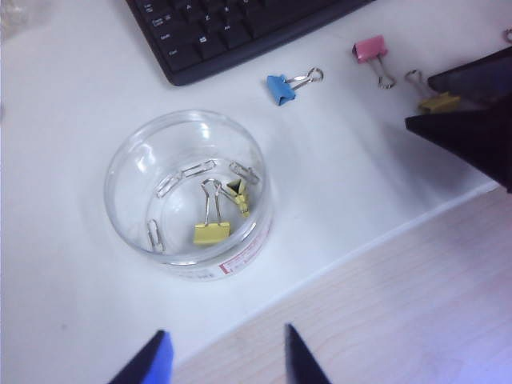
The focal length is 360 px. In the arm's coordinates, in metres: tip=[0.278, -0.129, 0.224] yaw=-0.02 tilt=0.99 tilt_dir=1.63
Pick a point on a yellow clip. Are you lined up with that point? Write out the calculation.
Yellow clip: at (445, 102)
Where the gripper would land if it went straight down: (279, 369)
Offset right in the picture ~ 0.136 m
Offset up in the picture ~ 0.192 m
Picture right, in the arm's axes = (cos(yaw), sin(yaw)) = (cos(-0.02), sin(-0.02)) = (1.000, -0.020)
Picture up, in the arm's axes = (-sin(yaw), cos(yaw)) = (0.020, 1.000)
Move = offset right * picture right + offset up * picture up = 0.136 * (1.000, -0.020) + 0.192 * (0.020, 1.000) = (0.140, 0.189) m
Target = tip + move = (0.278, -0.129) + (0.140, 0.189) = (0.418, 0.060) m
Length of the move = sqrt(0.140**2 + 0.189**2) = 0.235 m
Lined up (within 0.02 m)? 0.235 >= 0.02, so no
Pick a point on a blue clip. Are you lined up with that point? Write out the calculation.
Blue clip: at (283, 92)
Where the gripper would land if it went straight down: (279, 369)
Offset right in the picture ~ 0.008 m
Offset up in the picture ~ 0.207 m
Picture right, in the arm's axes = (cos(yaw), sin(yaw)) = (cos(-0.02), sin(-0.02)) = (1.000, -0.020)
Picture up, in the arm's axes = (-sin(yaw), cos(yaw)) = (0.020, 1.000)
Move = offset right * picture right + offset up * picture up = 0.008 * (1.000, -0.020) + 0.207 * (0.020, 1.000) = (0.012, 0.207) m
Target = tip + move = (0.278, -0.129) + (0.012, 0.207) = (0.290, 0.078) m
Length of the move = sqrt(0.012**2 + 0.207**2) = 0.207 m
Lined up (within 0.02 m)? 0.207 >= 0.02, so no
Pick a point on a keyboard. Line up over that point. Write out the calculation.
Keyboard: at (198, 38)
Where the gripper would land if it went straight down: (279, 369)
Offset right in the picture ~ -0.065 m
Offset up in the picture ~ 0.255 m
Picture right, in the arm's axes = (cos(yaw), sin(yaw)) = (cos(-0.02), sin(-0.02)) = (1.000, -0.020)
Picture up, in the arm's axes = (-sin(yaw), cos(yaw)) = (0.020, 1.000)
Move = offset right * picture right + offset up * picture up = -0.065 * (1.000, -0.020) + 0.255 * (0.020, 1.000) = (-0.060, 0.256) m
Target = tip + move = (0.278, -0.129) + (-0.060, 0.256) = (0.218, 0.127) m
Length of the move = sqrt((-0.060)**2 + 0.256**2) = 0.263 m
Lined up before moving (within 0.02 m)? 0.263 >= 0.02, so no
